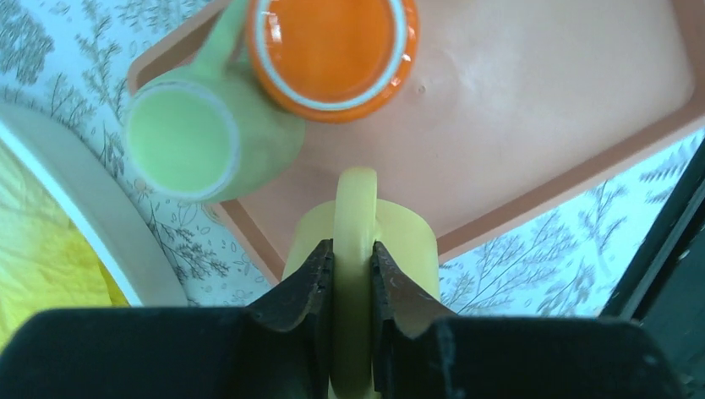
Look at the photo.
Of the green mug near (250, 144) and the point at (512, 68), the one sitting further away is the point at (512, 68).
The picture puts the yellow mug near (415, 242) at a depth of 17.0 cm.
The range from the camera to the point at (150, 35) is 27.2 cm.
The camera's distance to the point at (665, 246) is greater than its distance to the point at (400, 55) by 12.0 cm.
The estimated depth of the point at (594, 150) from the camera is 25.3 cm.
